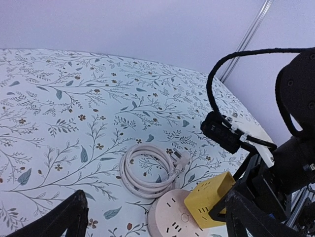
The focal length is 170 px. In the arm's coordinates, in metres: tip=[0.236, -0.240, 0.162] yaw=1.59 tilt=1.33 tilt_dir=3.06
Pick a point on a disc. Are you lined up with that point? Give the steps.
Disc: at (167, 217)
Where the gripper would land if lowered straight down: (111, 235)
Gap right in the picture ≈ 0.071 m
Gap up in the picture ≈ 0.031 m
Picture right, in the arm's axes = (cos(yaw), sin(yaw)) = (cos(1.59), sin(1.59)) = (-0.019, 1.000)
Picture up, in the arm's axes = (-sin(yaw), cos(yaw)) = (-1.000, -0.019)
Move = gap right × picture right + gap up × picture up = 0.071 × (-0.019, 1.000) + 0.031 × (-1.000, -0.019) = (-0.032, 0.070) m
Target = tip + move = (0.236, -0.240) + (-0.032, 0.070) = (0.204, -0.170) m
Distance to move = √((-0.032)² + 0.070²) = 0.077 m
Lined up (within 0.02 m)? 0.077 ≥ 0.02, so no
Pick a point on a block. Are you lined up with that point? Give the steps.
Block: at (210, 200)
Where the gripper would land if lowered straight down: (111, 235)
Gap right in the picture ≈ 0.102 m
Gap up in the picture ≈ 0.038 m
Picture right, in the arm's axes = (cos(yaw), sin(yaw)) = (cos(1.59), sin(1.59)) = (-0.019, 1.000)
Picture up, in the arm's axes = (-sin(yaw), cos(yaw)) = (-1.000, -0.019)
Move = gap right × picture right + gap up × picture up = 0.102 × (-0.019, 1.000) + 0.038 × (-1.000, -0.019) = (-0.040, 0.101) m
Target = tip + move = (0.236, -0.240) + (-0.040, 0.101) = (0.196, -0.139) m
Distance to move = √((-0.040)² + 0.101²) = 0.109 m
Lined up (within 0.02 m)? 0.109 ≥ 0.02, so no
